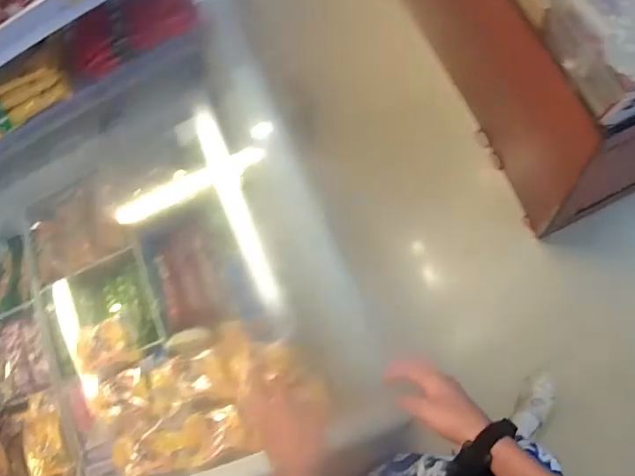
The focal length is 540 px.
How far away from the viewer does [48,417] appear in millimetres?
979

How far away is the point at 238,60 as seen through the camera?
930 mm

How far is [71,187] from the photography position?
1.098 meters

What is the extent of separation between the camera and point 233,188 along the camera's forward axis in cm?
82.0

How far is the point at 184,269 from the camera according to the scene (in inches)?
39.80

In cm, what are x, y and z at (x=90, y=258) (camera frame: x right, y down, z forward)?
(-49.1, 5.1, 110.4)

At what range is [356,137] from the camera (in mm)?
2094

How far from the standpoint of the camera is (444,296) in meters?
1.997

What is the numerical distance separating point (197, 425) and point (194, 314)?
0.262 m

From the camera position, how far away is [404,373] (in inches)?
24.14

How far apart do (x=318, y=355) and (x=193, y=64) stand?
21.90 inches

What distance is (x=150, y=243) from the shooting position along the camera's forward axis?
41.64 inches

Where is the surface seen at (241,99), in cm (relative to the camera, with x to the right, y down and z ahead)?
(-13.0, -23.2, 89.4)

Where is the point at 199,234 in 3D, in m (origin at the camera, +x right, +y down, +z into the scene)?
(-0.223, -0.004, 1.008)
